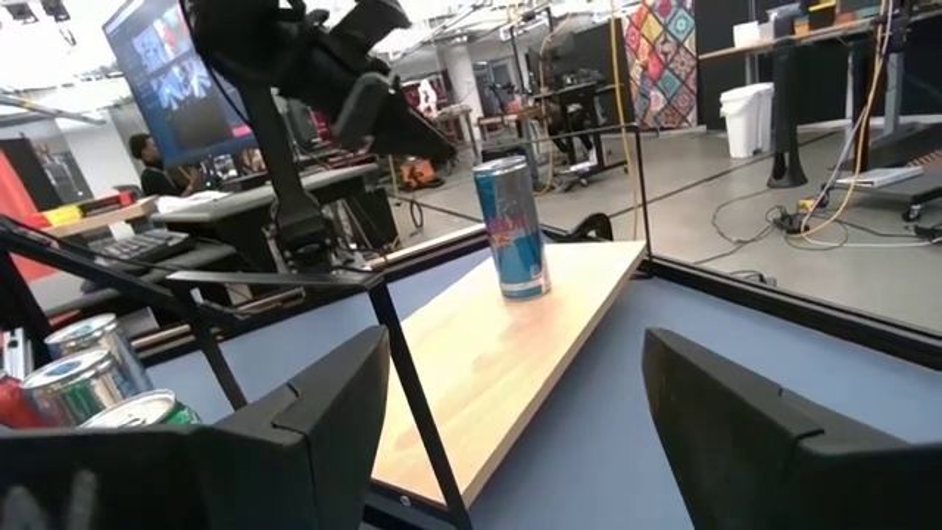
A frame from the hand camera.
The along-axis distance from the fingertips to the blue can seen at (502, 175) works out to 354 mm.
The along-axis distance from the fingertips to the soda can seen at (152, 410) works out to 126 mm.
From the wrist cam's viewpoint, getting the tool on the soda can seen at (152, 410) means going down.
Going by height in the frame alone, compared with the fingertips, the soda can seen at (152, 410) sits lower.
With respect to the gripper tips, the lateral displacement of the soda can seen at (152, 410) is 196 mm left.
